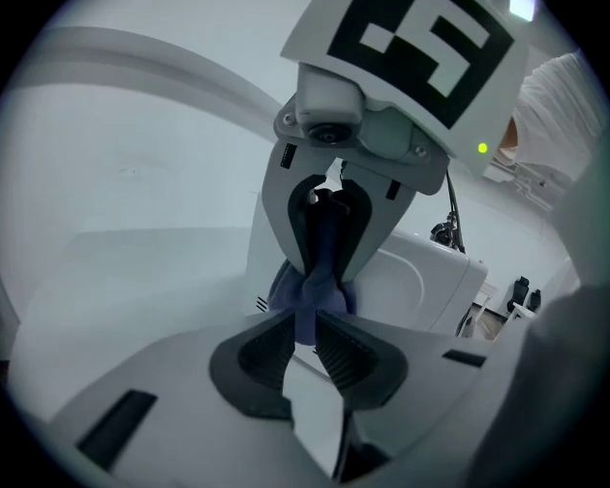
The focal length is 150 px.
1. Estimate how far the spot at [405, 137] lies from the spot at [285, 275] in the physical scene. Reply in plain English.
Straight-line distance, the spot at [285, 275] to the spot at [405, 137]: 0.139 m.
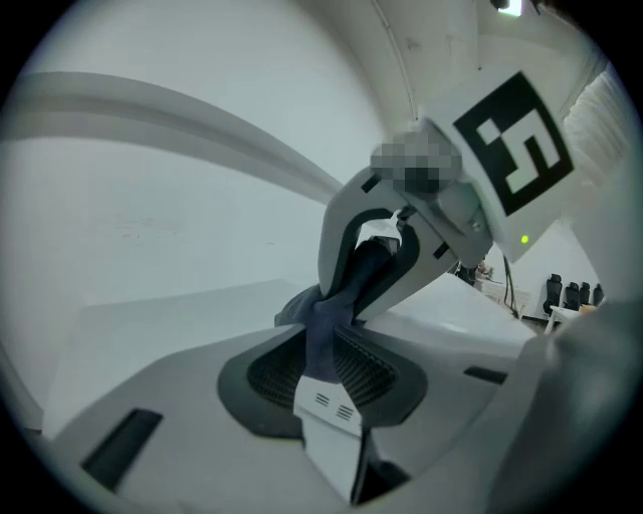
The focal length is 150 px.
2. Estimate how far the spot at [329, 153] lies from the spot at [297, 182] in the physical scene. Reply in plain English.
Straight-line distance, the spot at [297, 182] to the spot at [329, 153]: 0.301 m.
